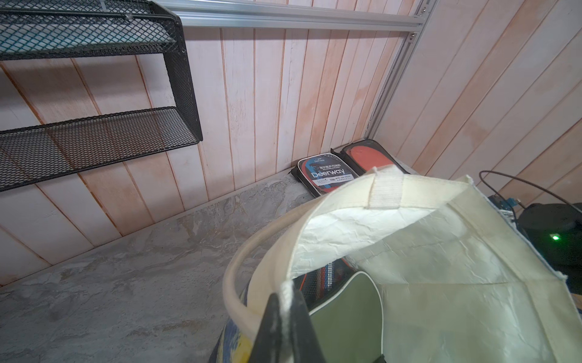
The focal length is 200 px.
Operator: From the viewpoint of this shot, is the surface at (120, 168) under 780 mm away?
Robot: Yes
Operator: From the viewpoint of this shot, is the surface at (61, 107) under 200 mm away?
Robot: No
Operator: From the viewpoint of this shot, is the surface at (48, 100) under 130 mm away?
Robot: No
Operator: From the viewpoint of this shot, is the surface at (507, 21) under 210 mm away?
Robot: No
Operator: From the viewpoint of this shot, is the surface at (174, 49) under 340 mm away?
Robot: Yes
Operator: From the viewpoint of this shot, is the surface at (51, 224) under 620 mm away?
Robot: Yes
Operator: Looking at this photo, what's the depth of the surface at (486, 200)? In mm, please. Number only.
Robot: 174
Operator: Find the distance between the surface at (51, 224) and the surface at (61, 107). In mm, please. Number only.
Robot: 208
